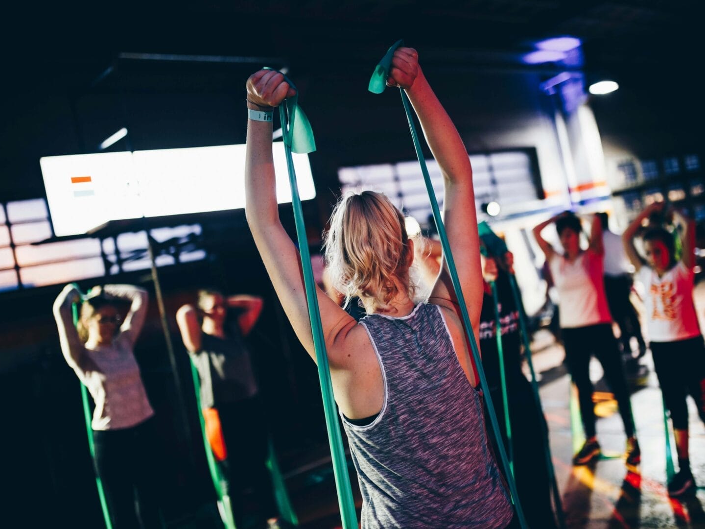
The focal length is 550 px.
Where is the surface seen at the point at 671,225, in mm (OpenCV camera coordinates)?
(2177, -269, 3666)

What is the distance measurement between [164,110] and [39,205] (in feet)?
5.02

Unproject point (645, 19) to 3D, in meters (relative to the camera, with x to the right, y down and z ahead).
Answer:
(4.14, -3.47, 7.63)

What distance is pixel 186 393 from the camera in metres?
4.99

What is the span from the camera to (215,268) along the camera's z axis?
4.85m

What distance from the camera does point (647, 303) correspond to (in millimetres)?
3075

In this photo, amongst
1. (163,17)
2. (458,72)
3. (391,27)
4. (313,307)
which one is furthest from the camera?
(458,72)

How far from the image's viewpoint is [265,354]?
17.3 feet

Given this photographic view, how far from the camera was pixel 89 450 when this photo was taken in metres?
4.27

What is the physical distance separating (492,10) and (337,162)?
2518 millimetres

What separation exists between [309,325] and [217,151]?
4.17 meters

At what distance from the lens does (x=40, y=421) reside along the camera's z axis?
4.23 metres

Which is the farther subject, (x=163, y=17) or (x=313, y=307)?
(x=163, y=17)

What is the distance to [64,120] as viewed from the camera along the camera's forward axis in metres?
5.07

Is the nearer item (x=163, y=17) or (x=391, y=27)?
(x=163, y=17)

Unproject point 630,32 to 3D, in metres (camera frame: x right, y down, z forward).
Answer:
(4.17, -3.48, 8.08)

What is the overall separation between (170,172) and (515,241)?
18.6 feet

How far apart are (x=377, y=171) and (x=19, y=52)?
4.50 meters

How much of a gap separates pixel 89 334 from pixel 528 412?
251cm

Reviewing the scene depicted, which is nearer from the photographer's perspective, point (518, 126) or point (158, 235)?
point (158, 235)

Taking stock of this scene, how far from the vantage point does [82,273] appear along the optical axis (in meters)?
5.15

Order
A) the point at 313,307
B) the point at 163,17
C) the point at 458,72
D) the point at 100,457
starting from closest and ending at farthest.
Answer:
the point at 313,307
the point at 100,457
the point at 163,17
the point at 458,72

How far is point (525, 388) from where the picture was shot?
2.64m
